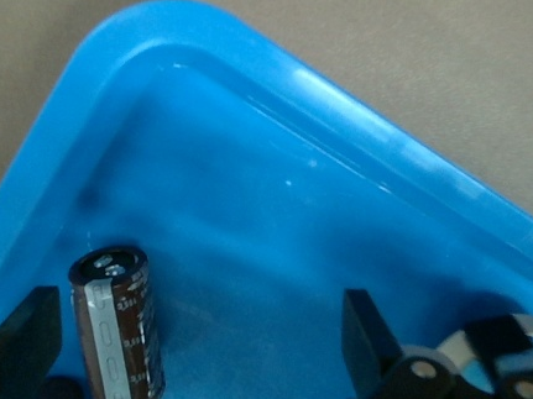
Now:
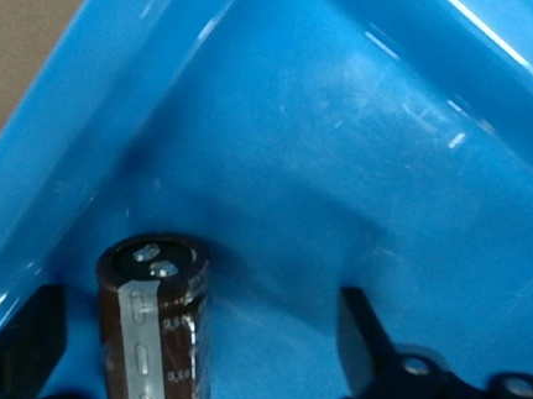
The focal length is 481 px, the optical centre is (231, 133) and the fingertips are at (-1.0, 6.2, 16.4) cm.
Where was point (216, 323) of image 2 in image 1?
[161, 307]
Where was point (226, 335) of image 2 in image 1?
[170, 316]
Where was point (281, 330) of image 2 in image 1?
[209, 308]
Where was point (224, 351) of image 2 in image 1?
[169, 327]
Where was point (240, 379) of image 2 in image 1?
[184, 349]
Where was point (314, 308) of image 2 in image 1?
[231, 289]
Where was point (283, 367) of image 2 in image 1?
[215, 336]
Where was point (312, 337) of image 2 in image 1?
[232, 313]
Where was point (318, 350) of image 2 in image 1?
[238, 323]
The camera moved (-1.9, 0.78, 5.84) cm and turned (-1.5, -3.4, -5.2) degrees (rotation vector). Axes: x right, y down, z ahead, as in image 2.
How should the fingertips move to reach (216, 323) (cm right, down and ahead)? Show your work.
In image 1: (161, 307)
Lens distortion: small
With the camera's turn undone = (161, 307) rotated by (1.5, 3.4, 5.2) degrees = (176, 286)
Parallax in x = 176 - 216 = -40 px
Pixels from centre = 176 - 231 = -55 px
Depth = (focal length · move right - pixels from centre · move ahead) / parallax = (481 · (-1.9) - (-55) · 5.84) / (-40) = (-913.9 - (-321.2)) / (-40) = -592.7 / (-40) = 14.8 cm
Right of the camera = (x - centre x) · depth / focal length = (216 - 231) · 14.8 / 481 = -0.5 cm
Down from the camera = (y - centre y) · depth / focal length = (323 - 133) · 14.8 / 481 = 5.8 cm
Offset = (right, down, depth) - fingertips = (-0.5, 5.8, 14.8) - (-1.0, 6.2, 16.4) = (0.5, -0.4, -1.6) cm
Is that point where the fingertips would close? yes
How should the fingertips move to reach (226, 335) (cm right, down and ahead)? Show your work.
In image 1: (170, 316)
Lens distortion: small
With the camera's turn undone = (170, 316) rotated by (1.5, 3.4, 5.2) degrees = (184, 296)
Parallax in x = 184 - 226 = -42 px
Pixels from centre = 184 - 231 = -47 px
Depth = (focal length · move right - pixels from centre · move ahead) / parallax = (481 · (-1.9) - (-47) · 5.84) / (-42) = (-913.9 - (-274.48)) / (-42) = -639.42 / (-42) = 15.2 cm
Right of the camera = (x - centre x) · depth / focal length = (226 - 231) · 15.2 / 481 = -0.2 cm
Down from the camera = (y - centre y) · depth / focal length = (335 - 133) · 15.2 / 481 = 6.4 cm
Offset = (right, down, depth) - fingertips = (-0.2, 6.4, 15.2) - (-1.0, 6.2, 16.4) = (0.8, 0.2, -1.2) cm
Is that point where the fingertips would close? yes
